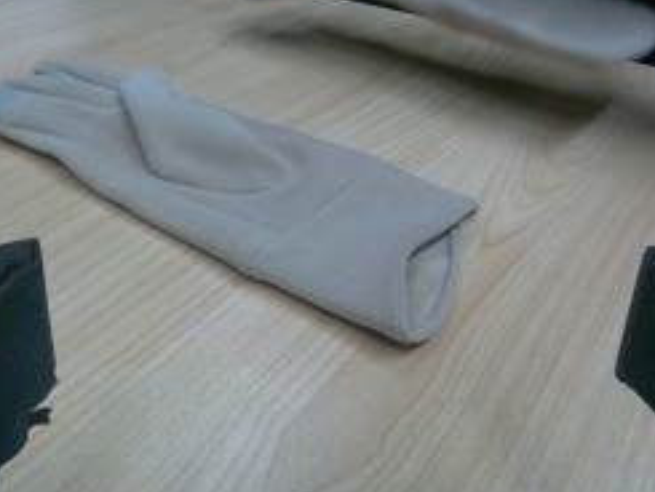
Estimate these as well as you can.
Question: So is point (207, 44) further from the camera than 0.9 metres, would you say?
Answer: no

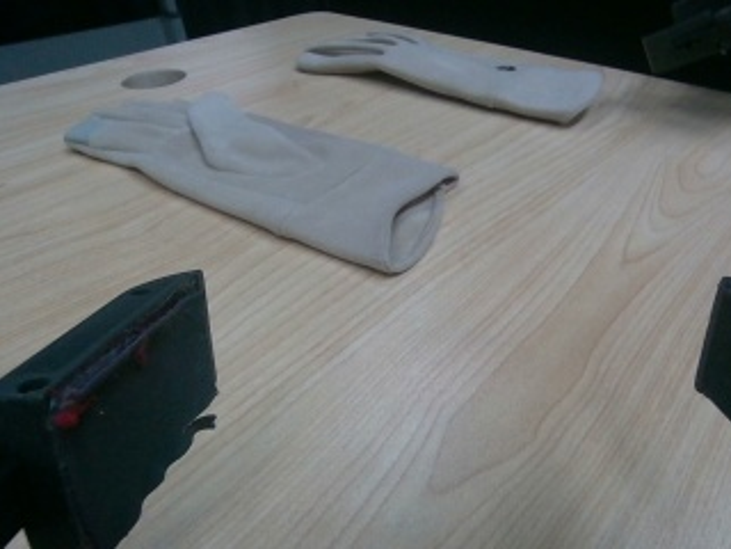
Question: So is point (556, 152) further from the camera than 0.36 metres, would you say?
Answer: no

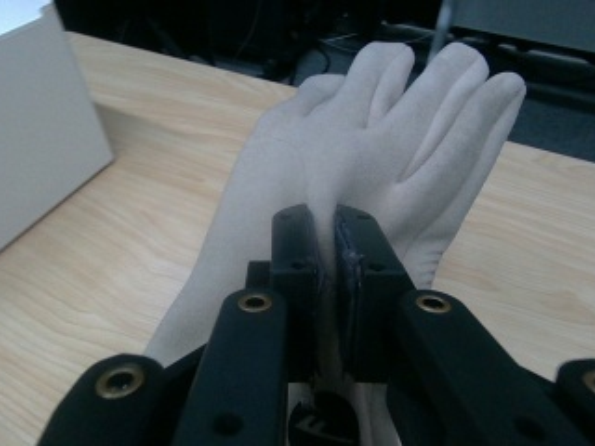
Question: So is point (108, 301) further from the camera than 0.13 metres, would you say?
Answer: yes

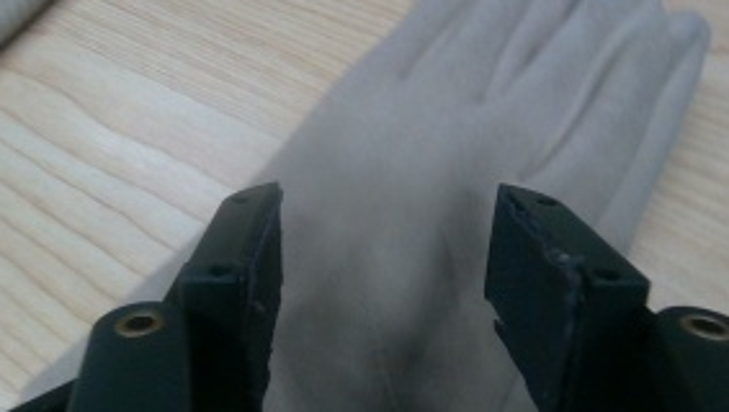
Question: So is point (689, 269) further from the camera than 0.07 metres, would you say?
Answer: yes

